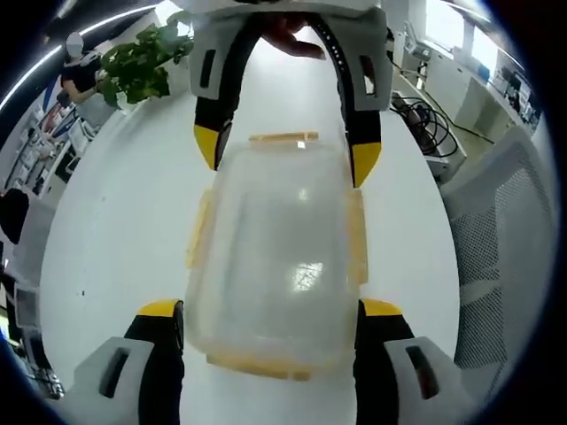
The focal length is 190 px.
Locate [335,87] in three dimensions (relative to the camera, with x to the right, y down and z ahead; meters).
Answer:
(0.118, -0.265, 0.313)

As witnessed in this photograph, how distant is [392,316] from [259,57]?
74.0 centimetres

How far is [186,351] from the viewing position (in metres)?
0.144

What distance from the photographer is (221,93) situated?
0.318 feet

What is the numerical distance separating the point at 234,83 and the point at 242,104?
0.851ft

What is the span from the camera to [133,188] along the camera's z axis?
26.9 centimetres

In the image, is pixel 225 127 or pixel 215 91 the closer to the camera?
pixel 215 91

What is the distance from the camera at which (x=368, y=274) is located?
160 millimetres

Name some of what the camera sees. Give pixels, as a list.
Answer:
- clear plastic food container (269, 257)
- potted plant (137, 61)
- white table (114, 212)
- yellow latch (282, 138)

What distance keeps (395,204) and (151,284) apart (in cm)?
31.2

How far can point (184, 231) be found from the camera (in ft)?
0.688

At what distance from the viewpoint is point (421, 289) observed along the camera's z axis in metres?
0.141

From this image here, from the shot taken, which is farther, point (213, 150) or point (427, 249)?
point (427, 249)

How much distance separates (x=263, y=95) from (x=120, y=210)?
355 mm

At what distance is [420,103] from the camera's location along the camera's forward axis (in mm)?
342

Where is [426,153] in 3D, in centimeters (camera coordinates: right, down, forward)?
(34.9, -14.4, 32.4)

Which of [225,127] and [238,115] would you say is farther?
[238,115]

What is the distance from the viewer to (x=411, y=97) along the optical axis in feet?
1.209
